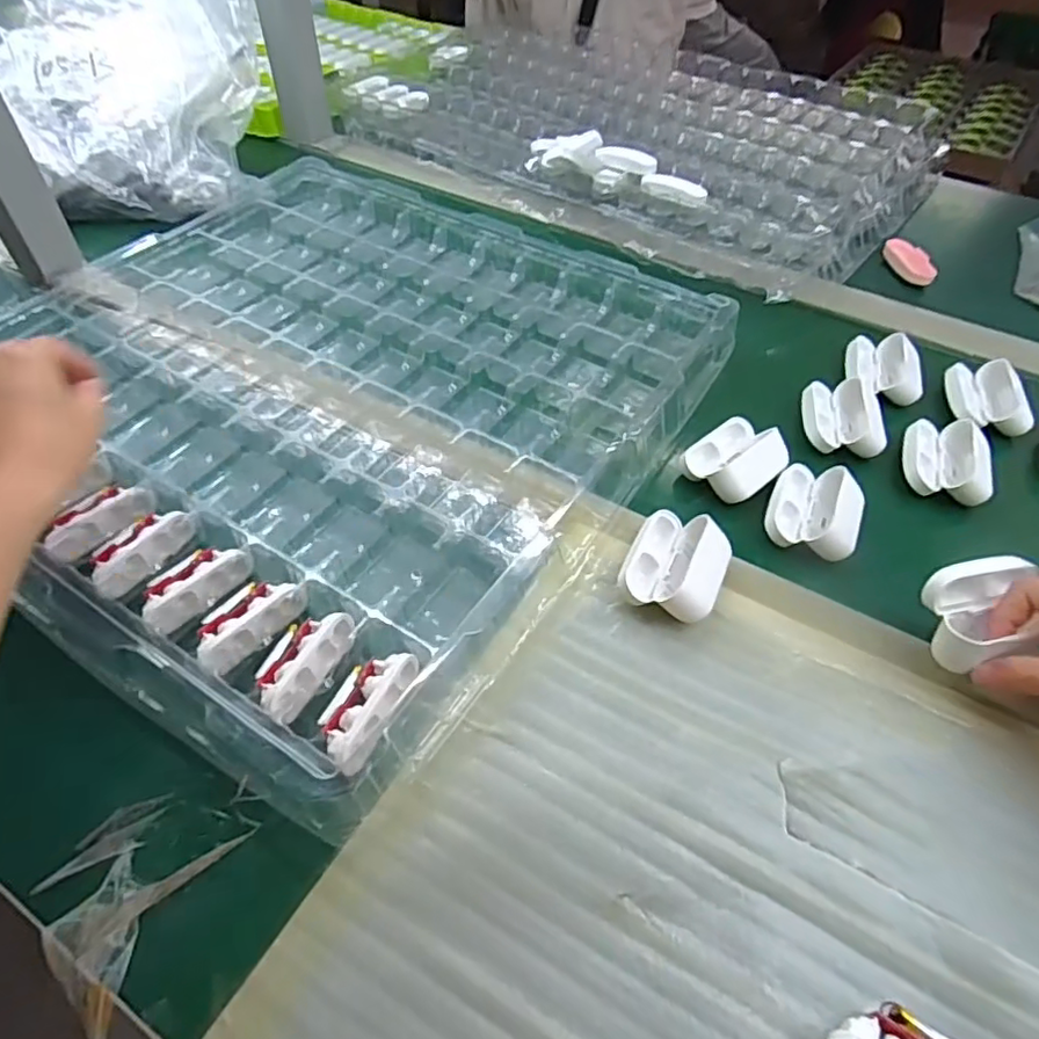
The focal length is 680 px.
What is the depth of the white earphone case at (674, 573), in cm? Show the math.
Endpoints: (708, 515), (669, 615)
Physical span ~ 6.2 cm
Span in the image = sqrt((708 - 669)**2 + (615 - 515)**2) = 107 px
Depth = focal length * physical span / span in the image = 680 * 6.2 / 107 = 39.4 cm
